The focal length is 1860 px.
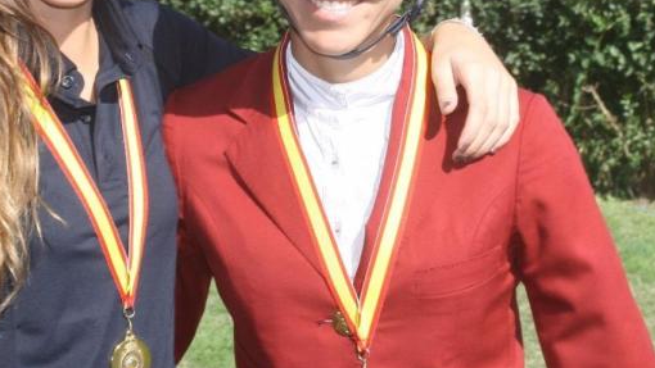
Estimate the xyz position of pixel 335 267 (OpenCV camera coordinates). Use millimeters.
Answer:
(12, 123, 2751)

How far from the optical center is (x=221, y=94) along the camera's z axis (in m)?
3.04

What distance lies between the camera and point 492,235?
276 centimetres

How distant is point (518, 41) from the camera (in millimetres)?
10596

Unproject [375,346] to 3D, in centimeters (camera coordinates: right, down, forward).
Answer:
(7, 24, 276)

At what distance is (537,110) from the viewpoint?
2.81 meters

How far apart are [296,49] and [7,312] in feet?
2.04

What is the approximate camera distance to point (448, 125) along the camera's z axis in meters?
2.85

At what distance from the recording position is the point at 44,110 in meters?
2.81

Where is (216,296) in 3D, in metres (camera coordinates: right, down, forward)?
(-0.50, 0.51, 8.32)

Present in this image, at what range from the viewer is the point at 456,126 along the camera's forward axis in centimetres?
285

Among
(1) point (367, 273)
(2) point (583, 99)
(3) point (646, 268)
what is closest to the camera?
(1) point (367, 273)

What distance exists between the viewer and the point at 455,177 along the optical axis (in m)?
2.78

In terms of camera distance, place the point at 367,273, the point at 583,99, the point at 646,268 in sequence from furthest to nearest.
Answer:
the point at 583,99, the point at 646,268, the point at 367,273

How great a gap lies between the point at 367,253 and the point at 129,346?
39 cm

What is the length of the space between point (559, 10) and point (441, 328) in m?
7.80

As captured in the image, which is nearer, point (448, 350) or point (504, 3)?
point (448, 350)

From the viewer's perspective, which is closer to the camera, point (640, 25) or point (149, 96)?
point (149, 96)

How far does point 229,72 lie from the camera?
310 centimetres

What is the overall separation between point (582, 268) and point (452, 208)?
0.21m

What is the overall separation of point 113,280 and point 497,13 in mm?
7994

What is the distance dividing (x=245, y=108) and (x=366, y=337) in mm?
442

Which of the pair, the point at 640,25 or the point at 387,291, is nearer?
the point at 387,291
